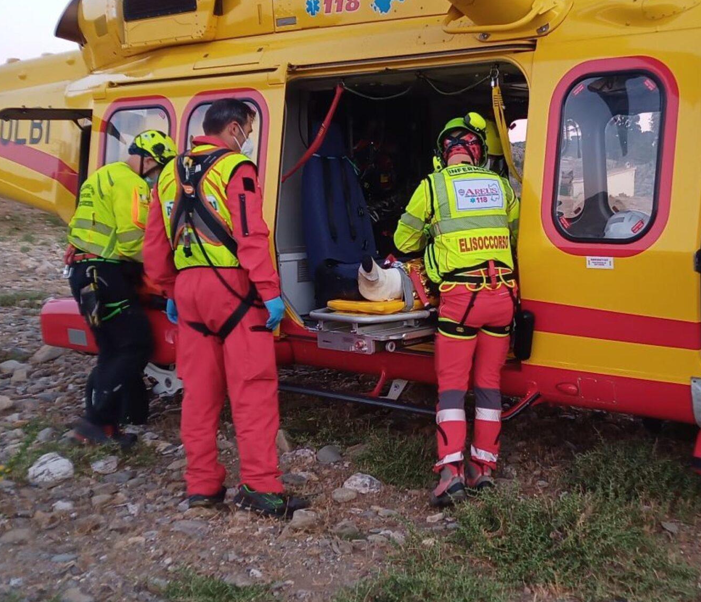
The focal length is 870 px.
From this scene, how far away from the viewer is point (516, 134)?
20.7ft

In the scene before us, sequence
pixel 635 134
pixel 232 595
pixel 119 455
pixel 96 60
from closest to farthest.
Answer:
1. pixel 232 595
2. pixel 635 134
3. pixel 119 455
4. pixel 96 60

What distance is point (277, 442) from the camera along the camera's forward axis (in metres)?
5.08

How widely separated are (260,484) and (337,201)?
2036mm

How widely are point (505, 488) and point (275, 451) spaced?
1.12 metres

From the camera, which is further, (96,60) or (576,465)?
(96,60)

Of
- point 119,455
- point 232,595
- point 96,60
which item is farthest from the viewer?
point 96,60

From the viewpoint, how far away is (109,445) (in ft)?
17.0

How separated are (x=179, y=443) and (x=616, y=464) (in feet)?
8.50

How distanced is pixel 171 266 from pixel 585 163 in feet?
7.13

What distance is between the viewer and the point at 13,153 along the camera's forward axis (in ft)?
23.8

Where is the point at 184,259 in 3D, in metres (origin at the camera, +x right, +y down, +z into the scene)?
(-0.82, -0.21, 4.30)

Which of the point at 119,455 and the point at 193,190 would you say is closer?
the point at 193,190

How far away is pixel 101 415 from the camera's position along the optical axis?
17.4ft

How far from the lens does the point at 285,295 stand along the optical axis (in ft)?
17.3

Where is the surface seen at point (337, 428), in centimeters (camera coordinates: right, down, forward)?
(-8, 79, 539)

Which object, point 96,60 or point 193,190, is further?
point 96,60

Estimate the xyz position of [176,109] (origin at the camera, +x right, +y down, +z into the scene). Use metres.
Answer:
(-1.14, -1.26, 5.70)

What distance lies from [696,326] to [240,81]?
3.07 meters

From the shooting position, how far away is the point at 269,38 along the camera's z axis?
548 centimetres

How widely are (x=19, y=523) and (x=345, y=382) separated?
279 centimetres

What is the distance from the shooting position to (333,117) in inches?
222

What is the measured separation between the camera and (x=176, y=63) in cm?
588
